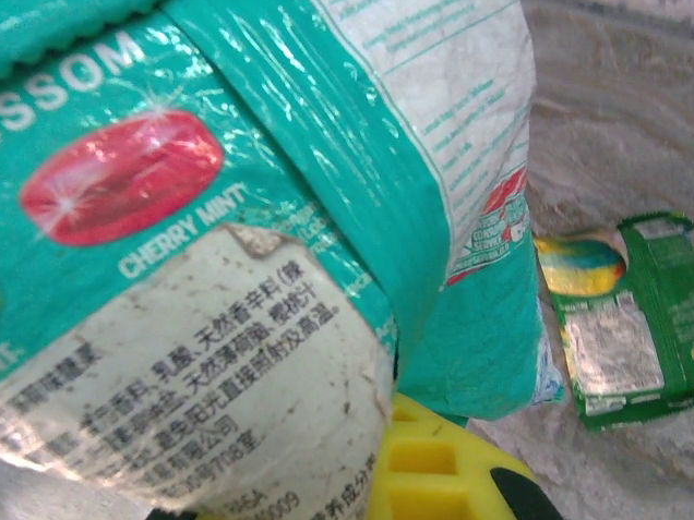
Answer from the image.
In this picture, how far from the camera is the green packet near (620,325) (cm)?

32.5 centimeters.

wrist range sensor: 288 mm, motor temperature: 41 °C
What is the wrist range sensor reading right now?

288 mm

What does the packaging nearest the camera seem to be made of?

It seems to be made of thin, shiny plastic film.

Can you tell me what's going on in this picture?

A teal candy packet with a white label is seen close up near a yellow gripper, with a smaller green packet lying on a grey, marbled surface behind it.

